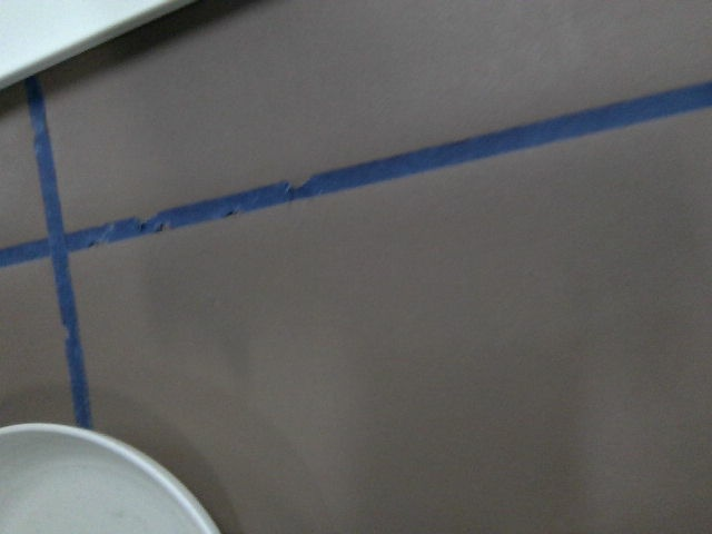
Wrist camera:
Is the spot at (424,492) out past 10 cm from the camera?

yes

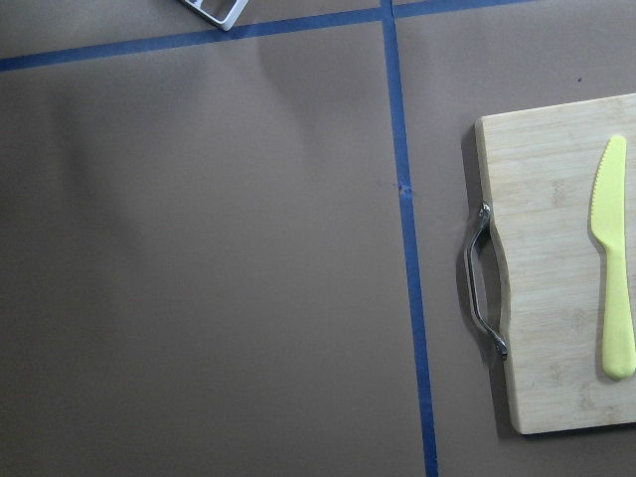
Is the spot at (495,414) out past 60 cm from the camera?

no

